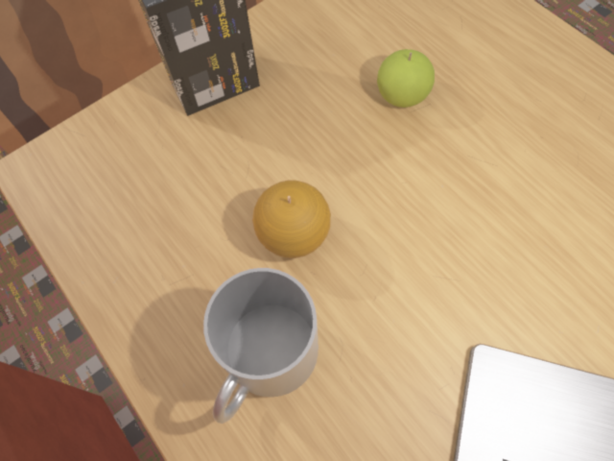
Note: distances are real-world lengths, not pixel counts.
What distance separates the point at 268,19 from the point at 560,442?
0.587 metres

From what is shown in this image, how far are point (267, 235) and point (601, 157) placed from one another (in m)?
0.384

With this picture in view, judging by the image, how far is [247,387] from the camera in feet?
1.516

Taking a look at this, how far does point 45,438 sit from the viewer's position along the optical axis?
911 millimetres

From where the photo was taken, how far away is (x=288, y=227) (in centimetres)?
49.1

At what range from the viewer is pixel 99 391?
4.581ft

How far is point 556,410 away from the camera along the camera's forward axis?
46.9 cm

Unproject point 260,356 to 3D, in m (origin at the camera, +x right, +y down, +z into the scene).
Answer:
(-0.045, 0.122, 0.504)

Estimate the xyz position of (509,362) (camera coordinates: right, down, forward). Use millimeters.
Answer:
(186, 121, 487)

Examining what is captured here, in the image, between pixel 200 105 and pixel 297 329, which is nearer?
pixel 297 329

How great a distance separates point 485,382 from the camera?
1.576 ft

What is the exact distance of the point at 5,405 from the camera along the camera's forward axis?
854 mm

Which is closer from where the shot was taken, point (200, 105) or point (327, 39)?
point (200, 105)

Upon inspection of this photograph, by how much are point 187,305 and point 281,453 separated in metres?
0.170

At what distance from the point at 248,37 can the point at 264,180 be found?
6.16 inches

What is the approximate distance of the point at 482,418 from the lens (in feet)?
1.534

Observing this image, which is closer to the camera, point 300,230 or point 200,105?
point 300,230
